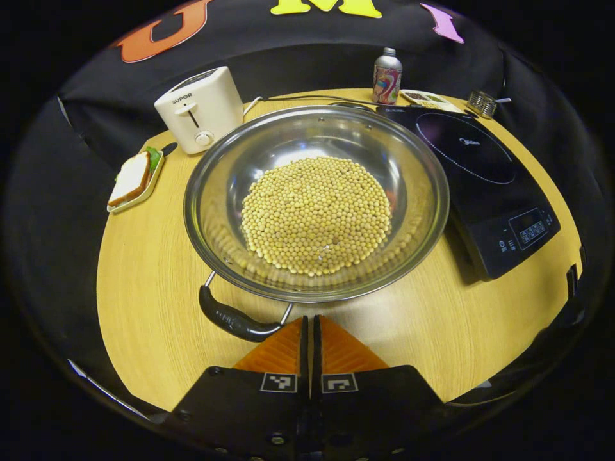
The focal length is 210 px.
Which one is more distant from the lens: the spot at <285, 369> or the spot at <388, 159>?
the spot at <388, 159>
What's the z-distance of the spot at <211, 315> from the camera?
around 5.2 inches
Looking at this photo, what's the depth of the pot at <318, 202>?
around 9.6 inches
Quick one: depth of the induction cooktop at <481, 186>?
around 7.1 inches
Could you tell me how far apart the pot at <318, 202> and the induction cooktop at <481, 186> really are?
around 8.3 inches
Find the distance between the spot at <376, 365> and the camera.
around 3.0 inches
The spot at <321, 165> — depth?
around 10.6 inches
